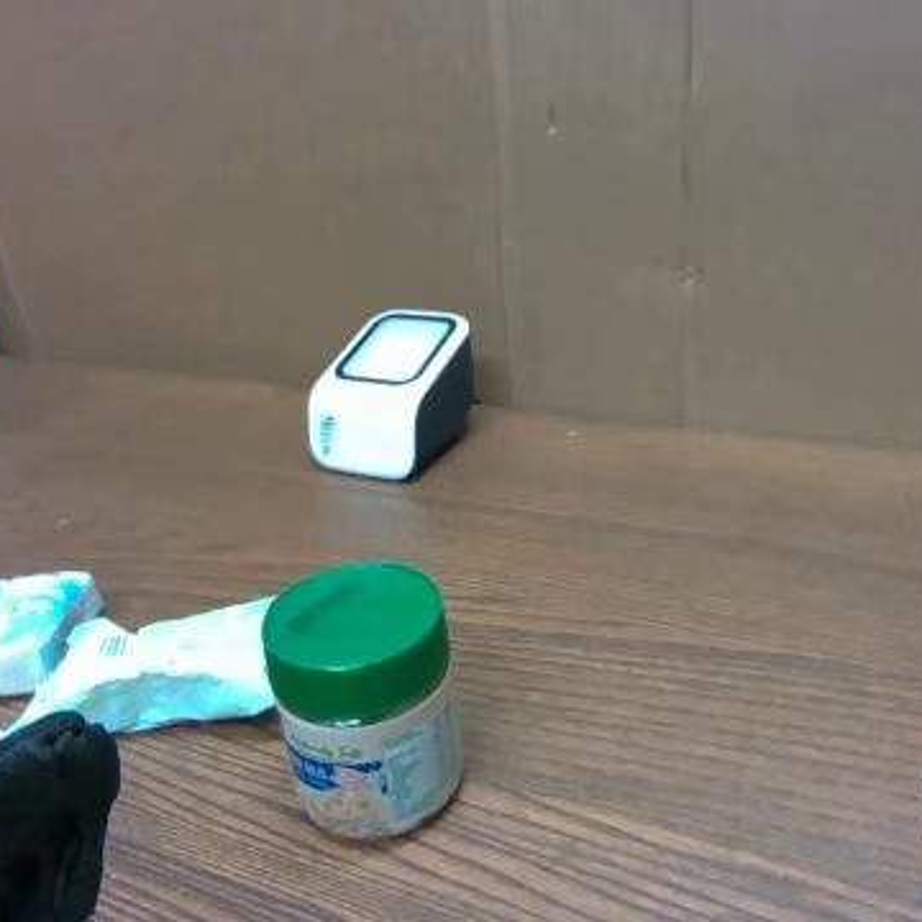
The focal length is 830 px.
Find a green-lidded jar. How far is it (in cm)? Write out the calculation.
Pixel: (354, 631)
Edge pixels: (343, 568), (388, 833)
Size in the image = sqrt((388 - 343)^2 + (833 - 568)^2) = 269 px
Real size ≈ 9.9 cm
Distance = focal length * real size / size in the image = 830 * 9.9 / 269 = 30.5 cm
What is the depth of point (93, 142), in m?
0.80
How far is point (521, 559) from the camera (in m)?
0.48
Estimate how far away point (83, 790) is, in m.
0.09
